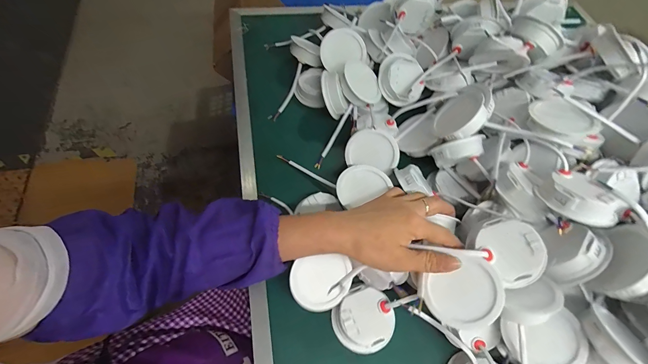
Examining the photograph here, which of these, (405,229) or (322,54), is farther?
(322,54)

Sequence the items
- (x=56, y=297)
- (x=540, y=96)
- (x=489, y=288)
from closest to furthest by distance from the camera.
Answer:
(x=56, y=297) → (x=489, y=288) → (x=540, y=96)

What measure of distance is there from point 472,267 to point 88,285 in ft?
1.11

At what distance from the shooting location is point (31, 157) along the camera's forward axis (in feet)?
3.77

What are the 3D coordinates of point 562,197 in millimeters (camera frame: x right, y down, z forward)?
(235, 15, 299)

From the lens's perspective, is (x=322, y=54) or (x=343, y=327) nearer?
(x=343, y=327)

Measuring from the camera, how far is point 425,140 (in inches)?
16.79

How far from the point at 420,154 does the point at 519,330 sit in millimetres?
239

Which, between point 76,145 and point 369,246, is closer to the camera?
point 369,246

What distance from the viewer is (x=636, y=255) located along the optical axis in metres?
0.28

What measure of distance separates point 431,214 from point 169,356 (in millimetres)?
371

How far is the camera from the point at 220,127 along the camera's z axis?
4.320 ft

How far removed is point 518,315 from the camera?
29.7 centimetres

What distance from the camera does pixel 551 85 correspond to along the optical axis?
374 mm

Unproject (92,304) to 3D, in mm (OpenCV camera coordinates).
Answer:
(-184, 97, 240)

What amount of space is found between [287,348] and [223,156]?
111.6 cm

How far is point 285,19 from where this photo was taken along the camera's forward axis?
582mm

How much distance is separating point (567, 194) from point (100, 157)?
4.666 feet

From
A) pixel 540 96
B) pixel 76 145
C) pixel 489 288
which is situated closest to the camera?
pixel 489 288

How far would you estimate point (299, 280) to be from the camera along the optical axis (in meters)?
0.33

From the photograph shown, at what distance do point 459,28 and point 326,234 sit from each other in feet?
1.18

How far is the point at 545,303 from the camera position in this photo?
0.29 m

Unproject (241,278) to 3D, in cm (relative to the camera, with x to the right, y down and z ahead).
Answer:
(-8.4, 9.8, 30.7)
